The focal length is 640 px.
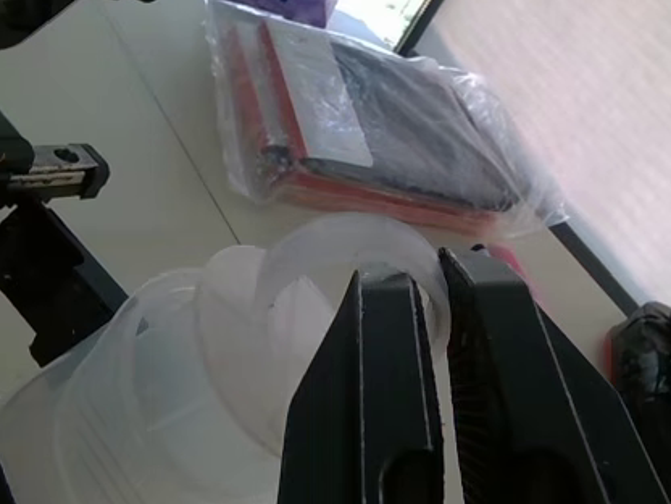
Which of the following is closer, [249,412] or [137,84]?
[249,412]

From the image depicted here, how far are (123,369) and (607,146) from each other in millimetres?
845

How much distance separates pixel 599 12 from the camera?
82.6 centimetres

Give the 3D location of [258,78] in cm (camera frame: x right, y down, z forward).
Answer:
(-5.9, -13.5, 49.3)

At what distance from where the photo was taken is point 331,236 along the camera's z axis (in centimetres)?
10.4

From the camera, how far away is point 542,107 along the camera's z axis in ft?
2.97

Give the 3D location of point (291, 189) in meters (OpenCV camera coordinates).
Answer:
(-0.032, -0.045, 0.464)

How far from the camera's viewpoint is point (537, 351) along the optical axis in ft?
0.23

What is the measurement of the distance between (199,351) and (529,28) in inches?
36.21

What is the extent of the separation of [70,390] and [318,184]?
0.35 metres

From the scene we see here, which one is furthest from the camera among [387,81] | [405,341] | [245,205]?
[387,81]

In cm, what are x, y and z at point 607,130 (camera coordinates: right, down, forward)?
(36.4, -16.3, 83.7)

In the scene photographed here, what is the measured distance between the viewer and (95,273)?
0.523ft

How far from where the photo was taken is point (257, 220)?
1.530ft

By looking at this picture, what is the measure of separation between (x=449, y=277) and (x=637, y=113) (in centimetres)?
81.6

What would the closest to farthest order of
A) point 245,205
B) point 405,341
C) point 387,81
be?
1. point 405,341
2. point 245,205
3. point 387,81

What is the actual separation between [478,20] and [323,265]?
0.96m

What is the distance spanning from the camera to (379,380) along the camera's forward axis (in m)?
0.07

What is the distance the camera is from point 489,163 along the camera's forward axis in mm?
566

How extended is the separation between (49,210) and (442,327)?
4.30 inches

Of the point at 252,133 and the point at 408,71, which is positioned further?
the point at 408,71

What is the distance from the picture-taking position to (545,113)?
0.90m

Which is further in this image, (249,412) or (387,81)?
(387,81)
